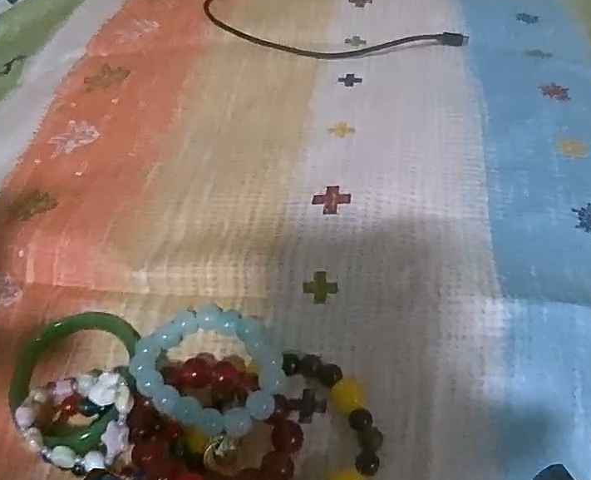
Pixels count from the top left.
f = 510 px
Looking through the camera, point column 514, row 348 is about 20.3 centimetres away.
From point column 140, row 255 to point column 514, row 348 it is 19.0 centimetres.
The estimated depth of point column 66, row 328 from the camera is 24.1 centimetres.
Checking point column 169, row 43 against point column 140, row 255, the farther from the camera turns out to be point column 169, row 43.
From the lens, point column 590, row 440 is about 17.5 centimetres away.
Point column 84, row 277 and point column 66, row 328 are 3.0 centimetres apart.
